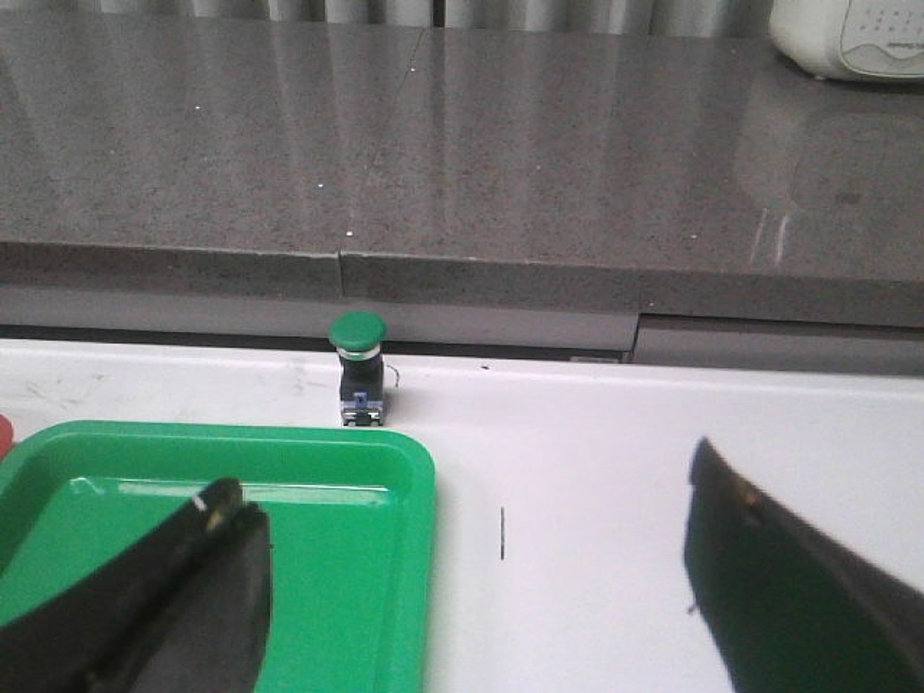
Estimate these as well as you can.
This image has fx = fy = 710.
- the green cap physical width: 1.5 in
